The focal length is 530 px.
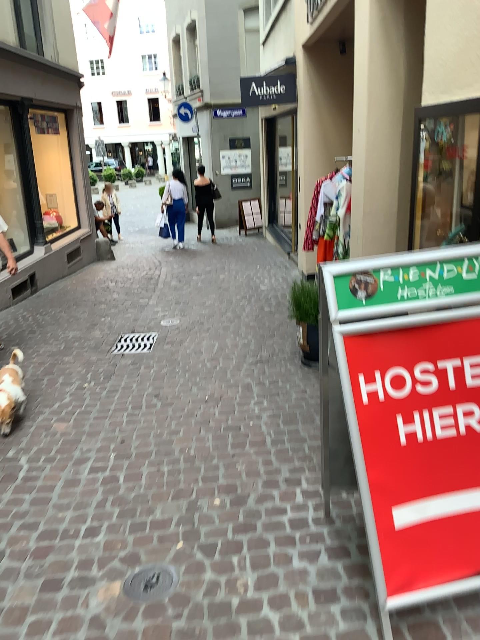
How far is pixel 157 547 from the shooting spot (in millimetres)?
2176

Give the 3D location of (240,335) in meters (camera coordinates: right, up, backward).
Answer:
(0.01, -0.20, -4.89)

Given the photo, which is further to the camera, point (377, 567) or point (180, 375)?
point (180, 375)

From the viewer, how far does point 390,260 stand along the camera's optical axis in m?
1.74

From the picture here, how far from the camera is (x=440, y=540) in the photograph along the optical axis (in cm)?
175

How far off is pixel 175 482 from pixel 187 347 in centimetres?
208

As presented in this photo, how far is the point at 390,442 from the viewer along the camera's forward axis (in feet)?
5.72

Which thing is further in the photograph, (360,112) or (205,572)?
(360,112)

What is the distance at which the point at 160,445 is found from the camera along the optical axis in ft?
9.84

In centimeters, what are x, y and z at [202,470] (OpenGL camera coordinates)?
(-19, -80, -271)

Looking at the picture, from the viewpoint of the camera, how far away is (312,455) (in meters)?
2.79

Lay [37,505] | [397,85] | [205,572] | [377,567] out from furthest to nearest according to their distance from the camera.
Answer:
1. [397,85]
2. [37,505]
3. [205,572]
4. [377,567]

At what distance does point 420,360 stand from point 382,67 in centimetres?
245

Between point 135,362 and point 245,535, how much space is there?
7.77ft

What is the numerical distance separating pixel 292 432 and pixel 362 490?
1362 millimetres

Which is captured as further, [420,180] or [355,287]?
[420,180]

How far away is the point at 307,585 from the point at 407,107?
2257mm

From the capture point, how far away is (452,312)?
175cm

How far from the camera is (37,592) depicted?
1979 mm

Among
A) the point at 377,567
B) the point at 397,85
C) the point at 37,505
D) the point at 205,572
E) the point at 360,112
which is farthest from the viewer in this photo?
the point at 360,112

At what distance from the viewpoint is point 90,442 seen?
10.1 ft

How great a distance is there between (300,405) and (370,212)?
1.42 meters

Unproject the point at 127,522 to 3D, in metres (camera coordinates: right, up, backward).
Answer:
(-0.49, -0.93, -2.35)
